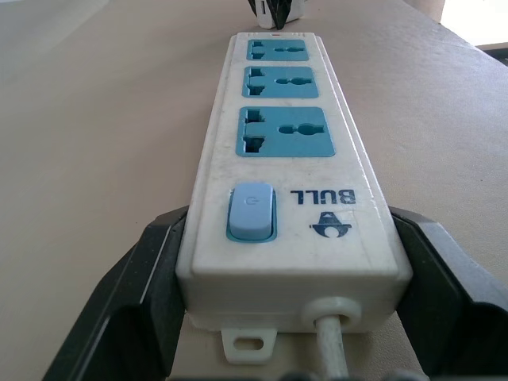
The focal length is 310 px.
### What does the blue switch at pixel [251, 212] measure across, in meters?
About 0.011 m across.

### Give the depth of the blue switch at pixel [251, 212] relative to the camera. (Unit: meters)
The depth is 0.079 m.

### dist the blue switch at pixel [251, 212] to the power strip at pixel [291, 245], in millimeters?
The distance is about 13 mm.

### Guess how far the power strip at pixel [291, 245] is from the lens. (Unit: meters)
I'd say 0.076 m.

